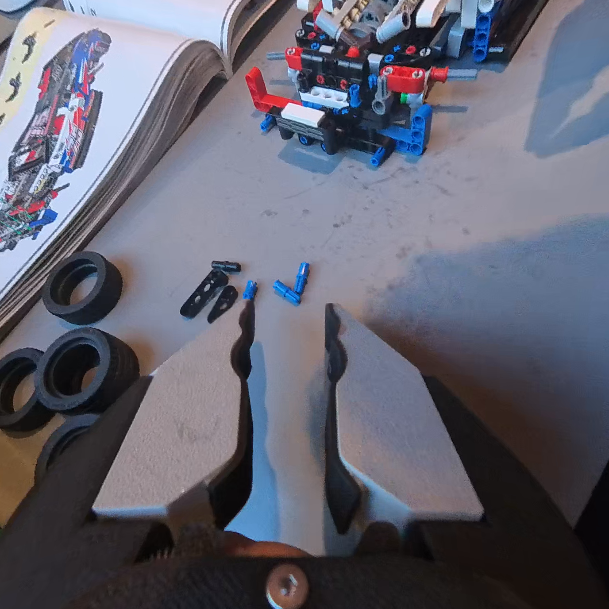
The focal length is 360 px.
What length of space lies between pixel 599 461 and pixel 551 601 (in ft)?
0.34

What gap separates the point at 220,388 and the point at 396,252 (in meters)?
0.12

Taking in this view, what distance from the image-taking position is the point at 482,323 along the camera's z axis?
0.16m

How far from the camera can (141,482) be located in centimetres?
6.3

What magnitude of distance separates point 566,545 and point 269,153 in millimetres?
231

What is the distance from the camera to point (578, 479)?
0.410 ft

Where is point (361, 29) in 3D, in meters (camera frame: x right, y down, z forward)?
(0.031, -0.150, 0.215)

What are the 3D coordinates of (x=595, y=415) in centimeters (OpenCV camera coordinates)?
(10.8, 4.2, 13.4)

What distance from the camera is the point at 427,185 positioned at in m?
0.20

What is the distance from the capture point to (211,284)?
19.0 cm

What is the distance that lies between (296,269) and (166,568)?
0.15 m

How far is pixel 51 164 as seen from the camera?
25.0cm

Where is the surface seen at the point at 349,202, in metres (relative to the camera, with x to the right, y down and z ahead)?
(0.024, -0.055, 0.203)

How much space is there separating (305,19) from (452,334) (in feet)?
0.81

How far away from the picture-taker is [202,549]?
53mm

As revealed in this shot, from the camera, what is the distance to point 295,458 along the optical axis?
147 mm

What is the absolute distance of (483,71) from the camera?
225mm
